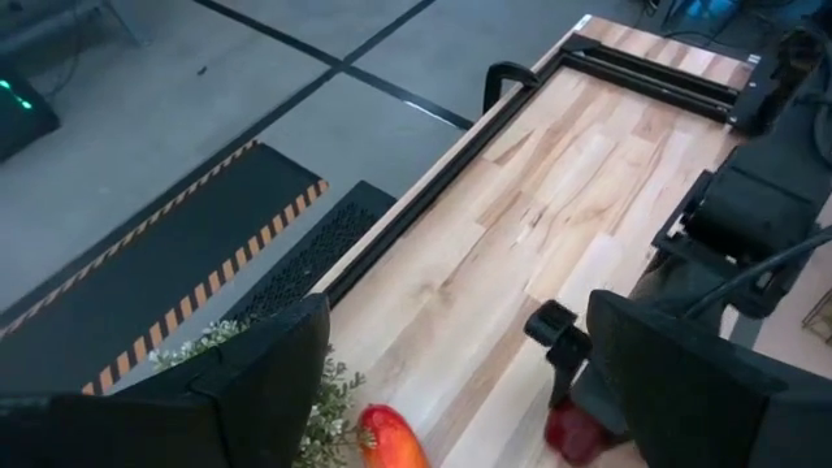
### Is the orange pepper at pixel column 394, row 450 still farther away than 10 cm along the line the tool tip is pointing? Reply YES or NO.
YES.

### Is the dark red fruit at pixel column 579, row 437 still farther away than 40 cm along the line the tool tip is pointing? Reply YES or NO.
NO.

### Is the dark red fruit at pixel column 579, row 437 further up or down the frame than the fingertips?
The dark red fruit at pixel column 579, row 437 is further down in the frame.

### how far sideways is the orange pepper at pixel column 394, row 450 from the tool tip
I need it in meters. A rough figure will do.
It's 0.04 m to the left.

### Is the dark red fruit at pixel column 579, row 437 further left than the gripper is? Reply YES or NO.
NO.

